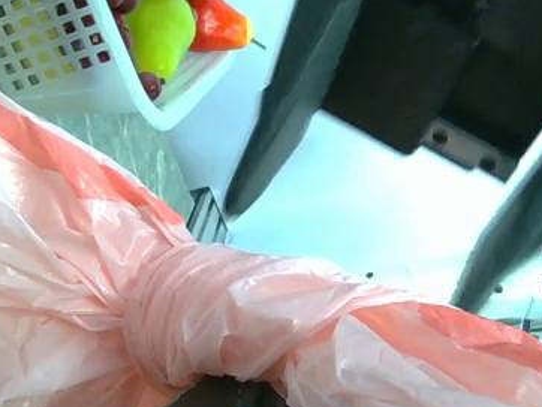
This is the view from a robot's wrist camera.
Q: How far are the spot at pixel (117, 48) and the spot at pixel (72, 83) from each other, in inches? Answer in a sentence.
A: The spot at pixel (117, 48) and the spot at pixel (72, 83) sit about 1.8 inches from each other.
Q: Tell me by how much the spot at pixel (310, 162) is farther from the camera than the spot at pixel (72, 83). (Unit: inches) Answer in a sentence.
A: In this image, the spot at pixel (310, 162) is behind the spot at pixel (72, 83) by roughly 15.3 inches.
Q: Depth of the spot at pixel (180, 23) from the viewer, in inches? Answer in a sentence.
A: From the viewpoint of this photo, the spot at pixel (180, 23) is 18.3 inches away.
